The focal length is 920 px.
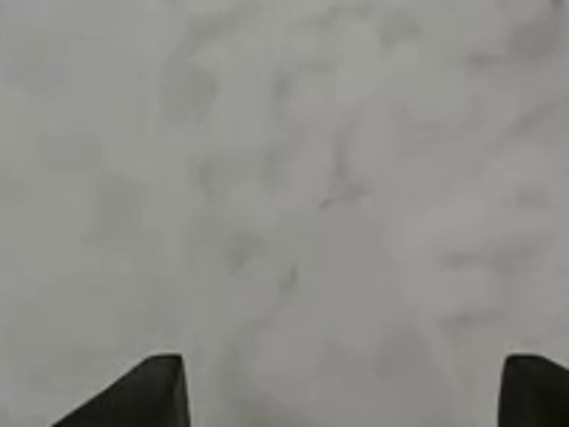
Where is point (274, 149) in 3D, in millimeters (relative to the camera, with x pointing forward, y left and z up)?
(209, 2, 14)

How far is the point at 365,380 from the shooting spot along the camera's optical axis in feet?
0.62

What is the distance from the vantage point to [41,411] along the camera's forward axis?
0.17m

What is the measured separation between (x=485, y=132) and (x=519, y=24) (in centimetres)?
3.7

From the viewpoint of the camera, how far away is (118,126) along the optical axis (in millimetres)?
203

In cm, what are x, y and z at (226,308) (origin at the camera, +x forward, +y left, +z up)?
(19.0, 1.2, -2.0)

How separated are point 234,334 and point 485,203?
68mm

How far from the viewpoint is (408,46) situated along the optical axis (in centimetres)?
23.0

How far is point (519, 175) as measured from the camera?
0.721 ft

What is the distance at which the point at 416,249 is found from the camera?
20.5 centimetres

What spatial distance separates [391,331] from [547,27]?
99 millimetres

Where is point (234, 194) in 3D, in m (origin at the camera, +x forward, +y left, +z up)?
(0.201, 0.011, 0.004)

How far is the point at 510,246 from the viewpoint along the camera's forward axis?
0.21m

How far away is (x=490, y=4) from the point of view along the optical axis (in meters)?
0.24

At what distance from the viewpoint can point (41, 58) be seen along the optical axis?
0.21 meters

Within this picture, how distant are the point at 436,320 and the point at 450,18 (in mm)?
83

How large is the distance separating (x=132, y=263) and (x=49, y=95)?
1.72 inches
